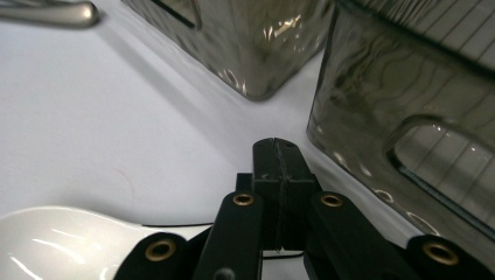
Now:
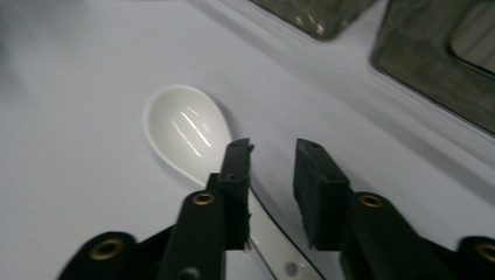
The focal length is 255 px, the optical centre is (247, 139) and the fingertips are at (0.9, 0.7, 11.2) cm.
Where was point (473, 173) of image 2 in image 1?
out of view
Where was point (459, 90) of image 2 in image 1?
[397, 195]
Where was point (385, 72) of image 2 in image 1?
[325, 153]
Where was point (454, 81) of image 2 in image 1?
[391, 184]
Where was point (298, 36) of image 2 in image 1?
[226, 93]
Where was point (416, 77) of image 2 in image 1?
[356, 167]
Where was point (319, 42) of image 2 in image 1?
[250, 102]
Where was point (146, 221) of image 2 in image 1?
out of view
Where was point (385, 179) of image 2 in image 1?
out of view
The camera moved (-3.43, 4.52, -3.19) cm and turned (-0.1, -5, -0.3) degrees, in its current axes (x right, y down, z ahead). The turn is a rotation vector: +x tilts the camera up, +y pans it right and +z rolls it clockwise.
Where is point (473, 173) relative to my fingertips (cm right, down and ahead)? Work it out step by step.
Same point in image 1: out of view, so can't triangulate
Estimated depth ~ 11.8 cm
Right of the camera = (x - centre x) * depth / focal length = (473 - 247) * 11.8 / 255 = 10.5 cm
Down from the camera = (y - centre y) * depth / focal length = (173 - 139) * 11.8 / 255 = 1.6 cm
Offset = (right, down, depth) - fingertips = (10.5, 1.6, 11.8) - (0.9, 0.7, 11.2) = (9.6, 0.9, 0.6) cm
Between the fingers? no
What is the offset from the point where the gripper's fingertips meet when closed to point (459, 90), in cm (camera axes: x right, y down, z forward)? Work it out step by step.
Same point in image 1: (397, 195)
Lens distortion: small
With the camera's turn undone = (397, 195) rotated by (0.1, 5, 0.3) degrees = (428, 199)
Shift in y = 199 - 90 = 109 px
Pixels from centre = 199 - 139 = 60 px
Depth = (focal length * move down - pixels from centre * move ahead) / shift = (255 * 4.52 - 60 * (-3.19)) / 109 = (1152.6 - (-191.4)) / 109 = 1344 / 109 = 12.3 cm
Right of the camera ~ 10.4 cm
Down from the camera ~ -2.4 cm
Offset = (right, down, depth) - fingertips = (10.4, -2.4, 12.3) - (0.9, 0.7, 11.2) = (9.5, -3.1, 1.1) cm
Between the fingers? no
